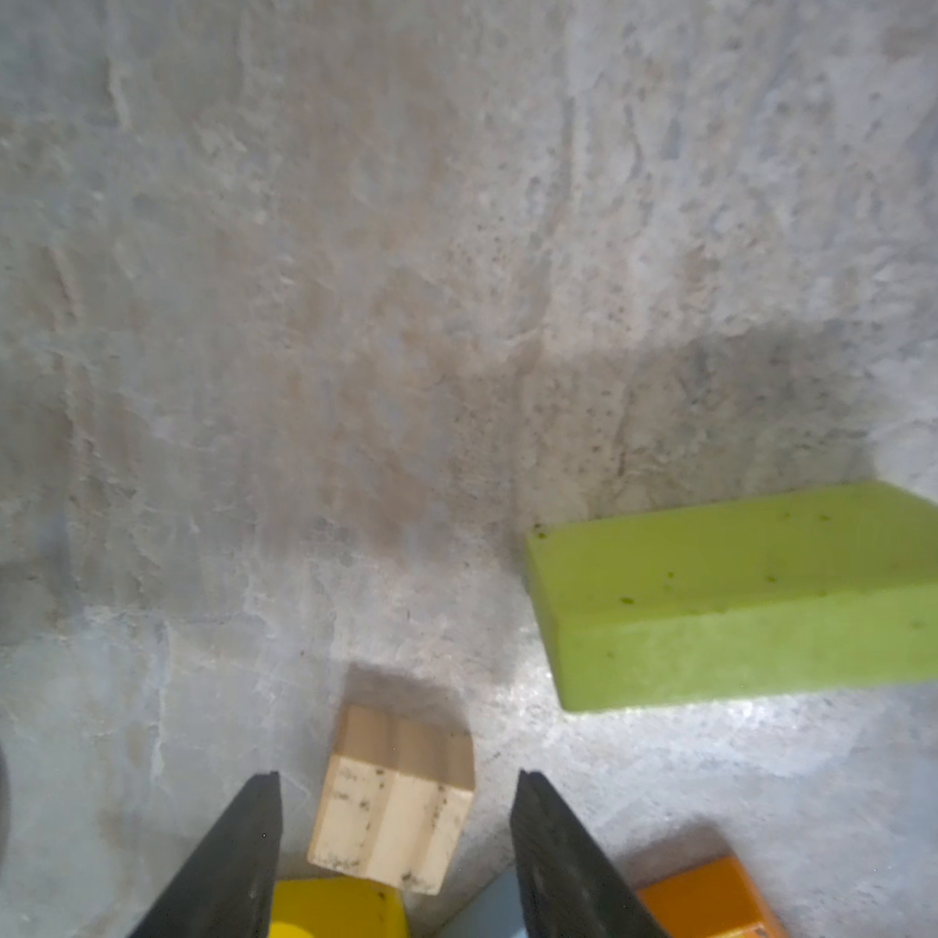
### Using a depth slice that isolates whichever of the green cube at pixel (843,584) and the tan cube at pixel (401,776) is nearer, would the slice contain the tan cube at pixel (401,776)?
no

### Suppose you list the objects from nearest to farthest relative to the camera. Is the tan cube at pixel (401,776) listed later than the green cube at pixel (843,584)?
yes

### Would the green cube at pixel (843,584) have a bigger row number than the orange block at pixel (703,903) in an image array where row 0 is the top?
no

### If the tan cube at pixel (401,776) were slid straight toward the orange block at pixel (703,903), would it move left or right across the image?
right

### To move the view from the tan cube at pixel (401,776) over to the green cube at pixel (843,584), should the frame pan left or right?
right

